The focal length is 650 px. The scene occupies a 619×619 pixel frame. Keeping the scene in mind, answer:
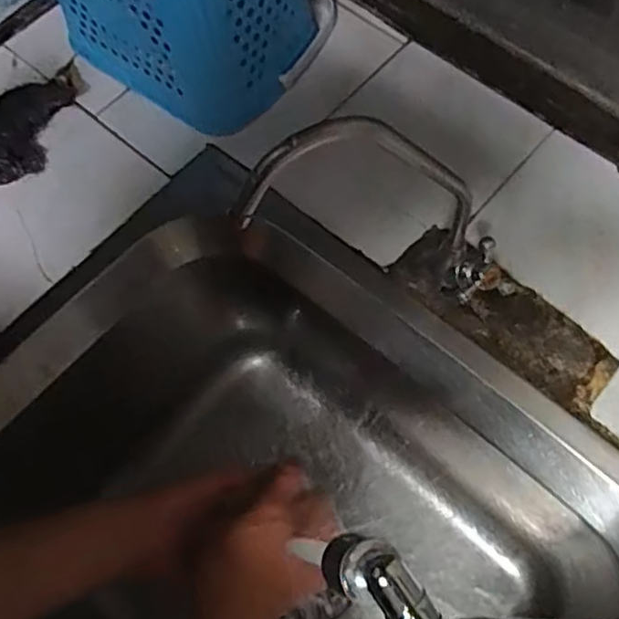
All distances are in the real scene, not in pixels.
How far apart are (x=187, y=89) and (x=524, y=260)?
296mm

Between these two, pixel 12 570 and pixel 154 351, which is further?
pixel 154 351

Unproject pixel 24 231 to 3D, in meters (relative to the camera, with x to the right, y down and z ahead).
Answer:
(-0.220, -0.060, 0.535)

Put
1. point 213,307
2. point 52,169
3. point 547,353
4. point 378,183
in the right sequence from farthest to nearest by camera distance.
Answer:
point 213,307 → point 52,169 → point 378,183 → point 547,353

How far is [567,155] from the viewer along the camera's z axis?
51.4 centimetres

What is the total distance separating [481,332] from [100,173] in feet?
1.088

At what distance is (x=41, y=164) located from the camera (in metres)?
0.543

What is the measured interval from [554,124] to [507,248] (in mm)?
121

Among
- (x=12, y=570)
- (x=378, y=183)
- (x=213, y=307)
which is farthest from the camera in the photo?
(x=213, y=307)

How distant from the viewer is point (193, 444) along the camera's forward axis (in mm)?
642

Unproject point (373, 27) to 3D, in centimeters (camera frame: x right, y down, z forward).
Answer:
(5.9, -24.1, 57.3)

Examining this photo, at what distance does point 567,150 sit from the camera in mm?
516

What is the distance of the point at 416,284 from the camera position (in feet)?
1.535

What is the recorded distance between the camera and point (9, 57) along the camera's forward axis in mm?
596

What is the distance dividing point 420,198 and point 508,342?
0.421 ft

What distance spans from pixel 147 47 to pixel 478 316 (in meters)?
0.320

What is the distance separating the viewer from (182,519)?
1.521 ft

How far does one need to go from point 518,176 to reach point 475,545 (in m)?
0.336

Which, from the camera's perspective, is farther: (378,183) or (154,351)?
(154,351)

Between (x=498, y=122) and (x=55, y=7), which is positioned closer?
(x=498, y=122)

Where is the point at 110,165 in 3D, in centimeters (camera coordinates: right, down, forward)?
(-15.9, -11.6, 55.3)

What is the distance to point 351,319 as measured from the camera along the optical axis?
1.581 ft

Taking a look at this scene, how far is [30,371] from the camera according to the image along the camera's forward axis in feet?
1.584
